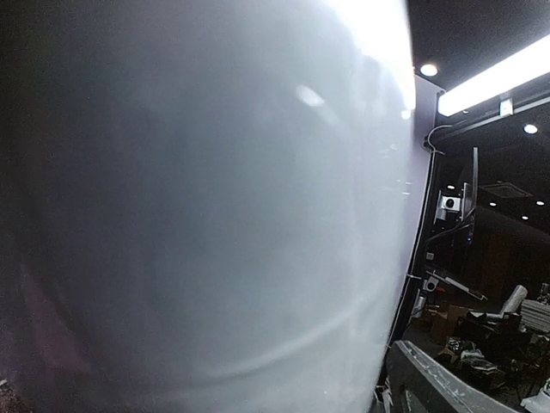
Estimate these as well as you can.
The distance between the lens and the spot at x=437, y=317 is 333.1 centimetres.
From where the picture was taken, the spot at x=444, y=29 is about 54.4 centimetres away.
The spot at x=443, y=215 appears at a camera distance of 71.7 centimetres.
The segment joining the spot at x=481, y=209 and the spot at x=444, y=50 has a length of 358.1 centimetres.
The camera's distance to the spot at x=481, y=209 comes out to 322.8 centimetres.
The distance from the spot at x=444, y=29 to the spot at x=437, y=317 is 386.1 centimetres.
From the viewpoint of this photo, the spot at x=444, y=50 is 60.3 centimetres away.
